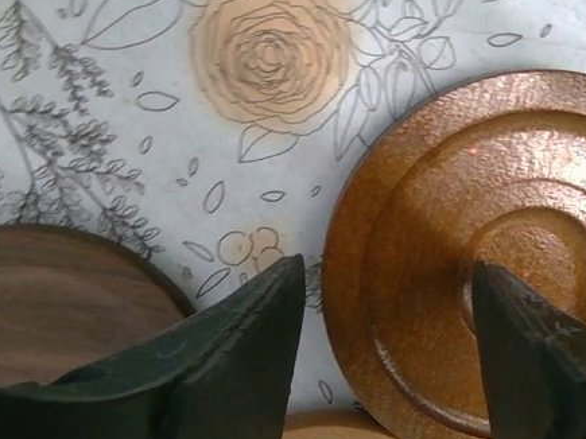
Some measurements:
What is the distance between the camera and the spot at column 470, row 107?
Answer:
0.135 m
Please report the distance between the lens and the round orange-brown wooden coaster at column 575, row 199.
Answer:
0.140 m
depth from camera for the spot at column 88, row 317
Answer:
0.159 m
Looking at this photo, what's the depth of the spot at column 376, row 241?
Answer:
0.147 m
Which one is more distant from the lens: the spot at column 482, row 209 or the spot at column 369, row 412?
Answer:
the spot at column 369, row 412
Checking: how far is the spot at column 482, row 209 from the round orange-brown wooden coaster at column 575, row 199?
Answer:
0.025 m
